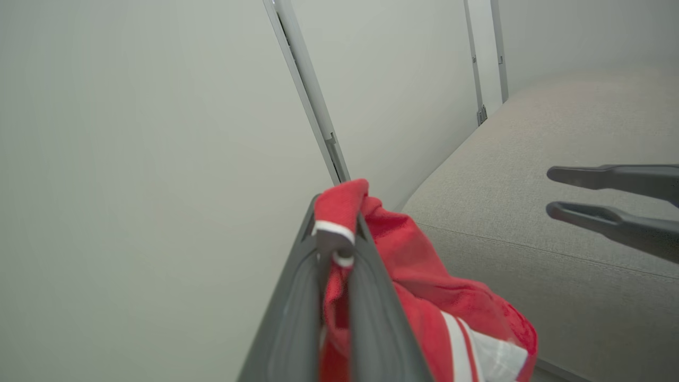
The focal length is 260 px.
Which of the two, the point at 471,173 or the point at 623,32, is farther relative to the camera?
the point at 623,32

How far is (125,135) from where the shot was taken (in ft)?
1.43

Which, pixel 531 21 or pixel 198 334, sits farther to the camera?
pixel 531 21

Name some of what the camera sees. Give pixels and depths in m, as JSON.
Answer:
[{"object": "cloth", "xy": [425, 286], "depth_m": 0.114}]

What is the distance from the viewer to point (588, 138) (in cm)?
49.3

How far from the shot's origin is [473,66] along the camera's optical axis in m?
1.36

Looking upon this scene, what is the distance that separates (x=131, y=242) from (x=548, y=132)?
2.892ft

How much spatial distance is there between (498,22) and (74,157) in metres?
1.57

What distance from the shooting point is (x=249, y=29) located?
22.46 inches

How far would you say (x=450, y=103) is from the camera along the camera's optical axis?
1221 mm

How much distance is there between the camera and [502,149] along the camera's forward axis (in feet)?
1.94

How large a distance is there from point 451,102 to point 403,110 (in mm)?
394

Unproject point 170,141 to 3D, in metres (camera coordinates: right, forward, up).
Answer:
(-0.322, 0.484, 0.077)

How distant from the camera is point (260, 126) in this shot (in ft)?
1.99

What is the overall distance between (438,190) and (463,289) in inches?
18.61

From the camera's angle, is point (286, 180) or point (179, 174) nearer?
point (179, 174)

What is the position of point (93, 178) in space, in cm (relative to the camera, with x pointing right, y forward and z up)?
(-40.7, 41.1, 0.7)

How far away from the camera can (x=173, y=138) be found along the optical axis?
19.18 inches
